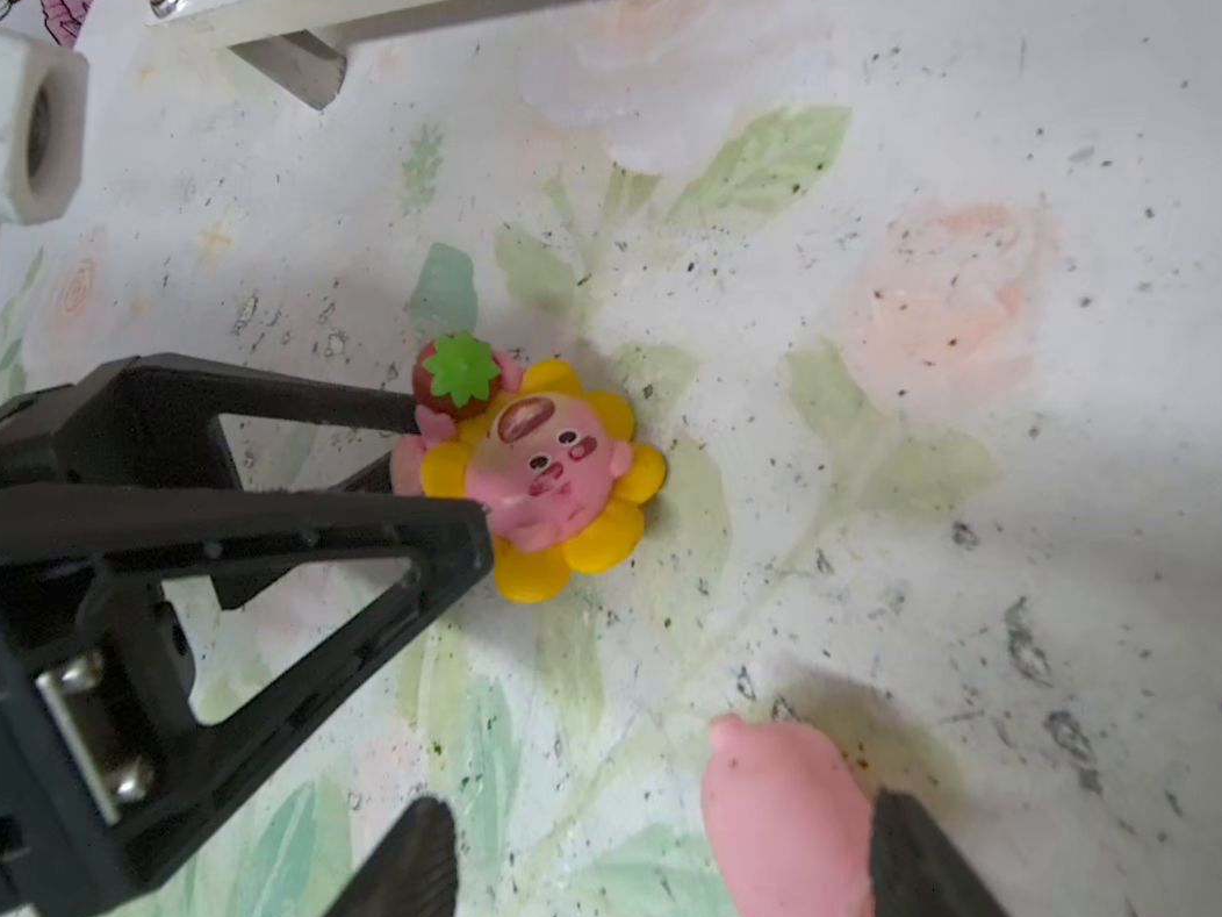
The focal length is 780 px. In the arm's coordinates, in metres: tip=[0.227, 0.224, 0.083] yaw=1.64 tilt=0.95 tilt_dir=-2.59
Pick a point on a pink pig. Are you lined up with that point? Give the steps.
Pink pig: at (783, 839)
Spot straight below the gripper: (814, 793)
Error right in the image ~ -0.005 m
Error up in the image ~ -0.007 m
Image right, in the arm's axes = (cos(yaw), sin(yaw)) = (cos(1.64), sin(1.64)) = (-0.069, 0.998)
Image up, in the arm's axes = (-sin(yaw), cos(yaw)) = (-0.998, -0.069)
Move = error right * image right + error up * image up = -0.005 * (-0.069, 0.998) + (-0.007) * (-0.998, -0.069) = (0.007, -0.005) m
New position = tip + move = (0.227, 0.224) + (0.007, -0.005) = (0.234, 0.219) m
Length of the move = sqrt(0.007**2 + (-0.005)**2) = 0.009 m
Lined up (within 0.02 m)? 0.009 < 0.02, so yes
